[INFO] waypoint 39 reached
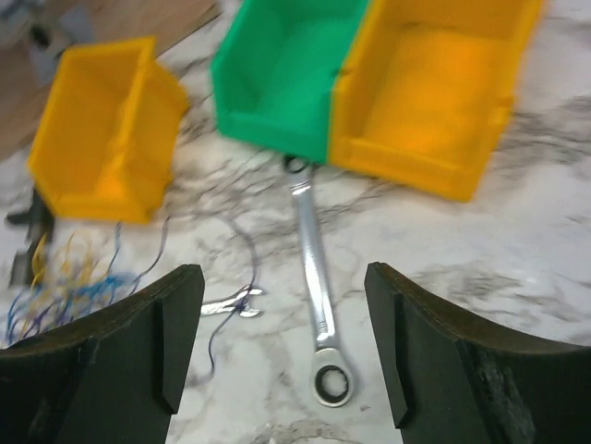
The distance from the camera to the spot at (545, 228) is 28.0 centimeters.
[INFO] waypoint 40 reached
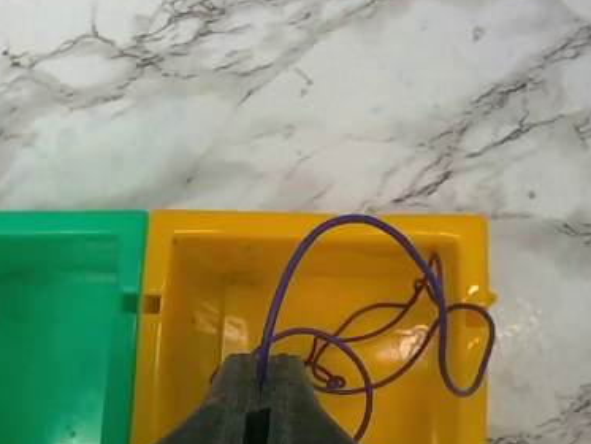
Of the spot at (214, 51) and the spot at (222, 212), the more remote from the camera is the spot at (214, 51).
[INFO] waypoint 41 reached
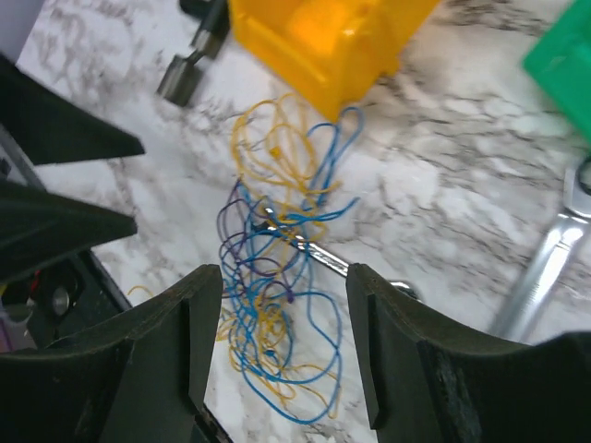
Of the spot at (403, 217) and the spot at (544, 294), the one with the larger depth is the spot at (403, 217).
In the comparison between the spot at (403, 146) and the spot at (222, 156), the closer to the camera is the spot at (403, 146).
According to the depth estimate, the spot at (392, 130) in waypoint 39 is 33.5 centimeters from the camera.
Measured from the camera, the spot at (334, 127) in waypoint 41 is 28.2 centimeters away.
